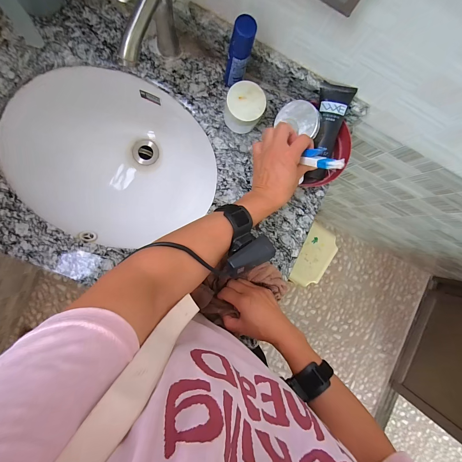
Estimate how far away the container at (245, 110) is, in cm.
43.3
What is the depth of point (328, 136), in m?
0.425
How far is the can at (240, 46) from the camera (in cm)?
39.5
